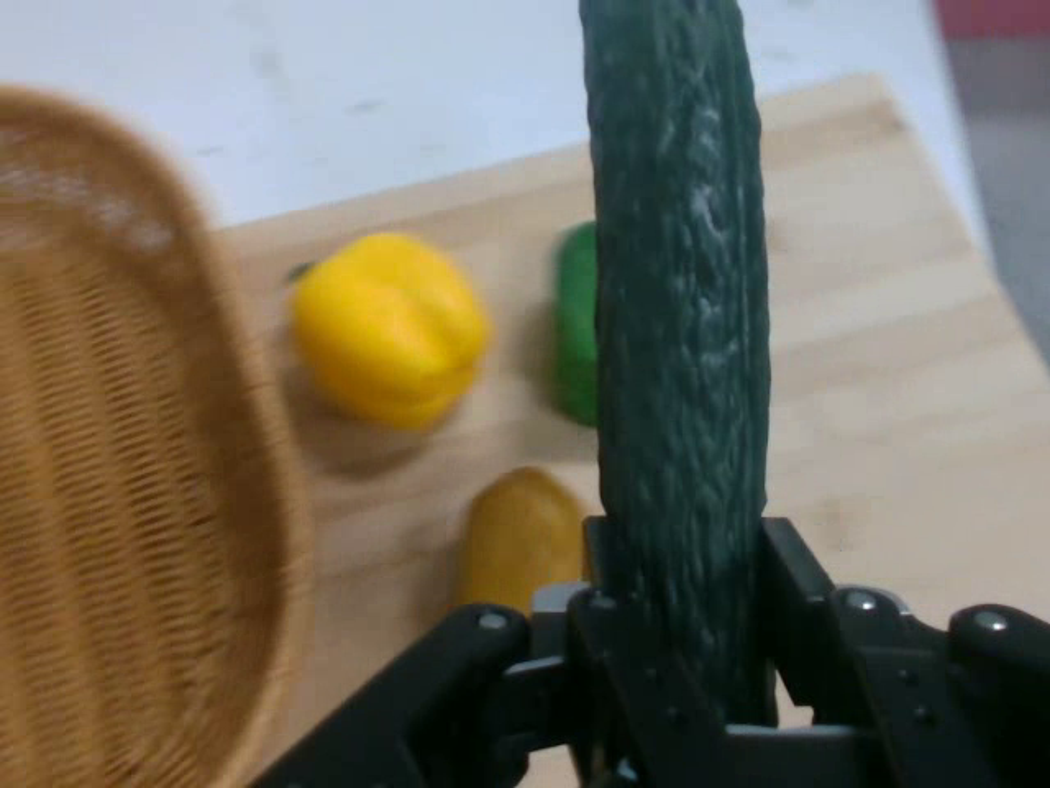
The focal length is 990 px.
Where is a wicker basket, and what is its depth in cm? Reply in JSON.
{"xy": [114, 460], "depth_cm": 43.8}
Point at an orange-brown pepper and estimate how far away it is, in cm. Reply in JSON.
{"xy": [519, 532], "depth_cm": 37.3}
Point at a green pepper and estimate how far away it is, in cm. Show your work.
Position in the image: (571, 320)
Endpoints: (573, 227), (573, 421)
Size in the image = 421 − 227 = 194 px
True size ≈ 8.7 cm
Distance from the camera = focal length × true size ÷ size in the image = 990 × 8.7 ÷ 194 = 44.4 cm
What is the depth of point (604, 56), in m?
0.157
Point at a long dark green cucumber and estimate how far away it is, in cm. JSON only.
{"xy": [675, 314], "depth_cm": 15.3}
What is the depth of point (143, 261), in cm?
45.8
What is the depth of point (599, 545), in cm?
15.9
